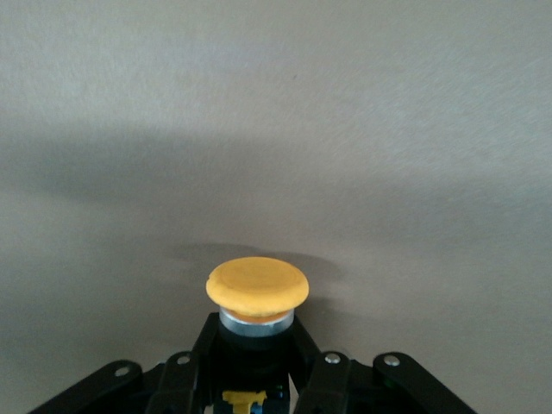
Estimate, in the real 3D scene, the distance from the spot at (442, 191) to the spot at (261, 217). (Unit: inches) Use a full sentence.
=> The distance separating the spot at (442, 191) and the spot at (261, 217) is roughly 3.3 in.
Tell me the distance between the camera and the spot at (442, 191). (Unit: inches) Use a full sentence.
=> Measured from the camera, the spot at (442, 191) is 5.9 in away.
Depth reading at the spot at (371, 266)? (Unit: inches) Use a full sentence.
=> The picture puts the spot at (371, 266) at a depth of 6.3 in.
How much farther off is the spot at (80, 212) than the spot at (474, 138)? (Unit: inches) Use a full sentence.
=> The front-to-back separation from the spot at (474, 138) back to the spot at (80, 212) is 0.9 in.
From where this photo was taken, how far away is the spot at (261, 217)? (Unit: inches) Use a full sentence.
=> Judging by eye, the spot at (261, 217) is 6.3 in from the camera.
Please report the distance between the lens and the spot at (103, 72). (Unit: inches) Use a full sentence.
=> The spot at (103, 72) appears at a camera distance of 6.0 in.
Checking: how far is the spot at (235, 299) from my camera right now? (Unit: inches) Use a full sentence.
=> The distance from the camera to the spot at (235, 299) is 4.8 in.
